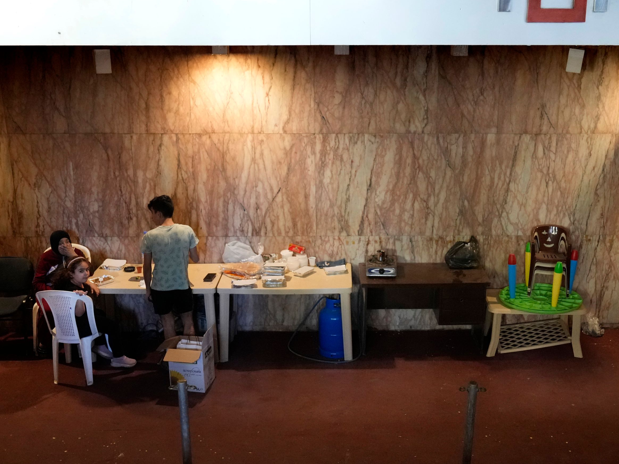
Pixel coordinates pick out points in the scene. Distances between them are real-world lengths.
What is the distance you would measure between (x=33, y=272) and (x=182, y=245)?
6.45 feet

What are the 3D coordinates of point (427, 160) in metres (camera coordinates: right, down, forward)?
(1.20, -0.72, 7.74)

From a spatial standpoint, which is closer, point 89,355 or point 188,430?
point 188,430

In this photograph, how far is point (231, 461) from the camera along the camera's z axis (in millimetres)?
5690

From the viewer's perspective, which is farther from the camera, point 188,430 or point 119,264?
point 119,264

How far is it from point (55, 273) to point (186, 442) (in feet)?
11.0

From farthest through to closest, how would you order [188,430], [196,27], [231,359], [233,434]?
[231,359] → [233,434] → [188,430] → [196,27]

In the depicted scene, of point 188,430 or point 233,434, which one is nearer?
point 188,430

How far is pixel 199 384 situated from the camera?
6.76 metres

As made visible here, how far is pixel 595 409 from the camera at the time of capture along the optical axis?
6312 mm

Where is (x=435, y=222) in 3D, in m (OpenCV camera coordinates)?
(1.31, -0.10, 7.91)

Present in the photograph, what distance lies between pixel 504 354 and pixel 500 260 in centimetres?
104

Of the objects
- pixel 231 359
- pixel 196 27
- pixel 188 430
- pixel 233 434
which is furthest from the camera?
pixel 231 359

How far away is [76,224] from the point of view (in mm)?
8110

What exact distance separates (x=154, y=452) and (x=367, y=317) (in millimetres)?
3077

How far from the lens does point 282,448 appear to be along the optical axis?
5848 mm

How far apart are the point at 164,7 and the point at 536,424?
4301mm

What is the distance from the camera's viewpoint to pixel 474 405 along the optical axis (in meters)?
4.50

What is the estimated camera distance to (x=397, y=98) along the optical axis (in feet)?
25.0

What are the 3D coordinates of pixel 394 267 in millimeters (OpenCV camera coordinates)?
(847, 360, 7578)

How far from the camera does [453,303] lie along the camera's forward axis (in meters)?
7.44

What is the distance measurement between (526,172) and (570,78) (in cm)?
101

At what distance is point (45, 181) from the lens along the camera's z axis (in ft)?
26.3
